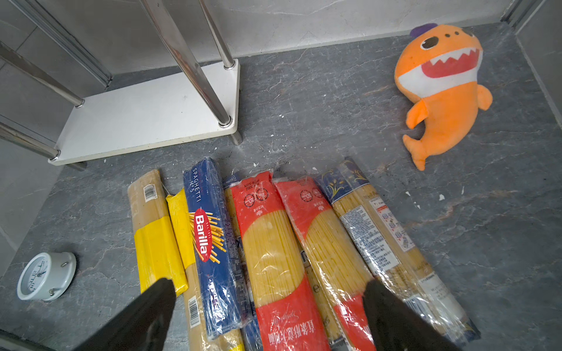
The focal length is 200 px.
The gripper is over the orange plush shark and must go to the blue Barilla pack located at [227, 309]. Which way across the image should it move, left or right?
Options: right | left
left
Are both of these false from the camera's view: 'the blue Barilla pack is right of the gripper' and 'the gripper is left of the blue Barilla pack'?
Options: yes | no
yes
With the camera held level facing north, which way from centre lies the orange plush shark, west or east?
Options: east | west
east
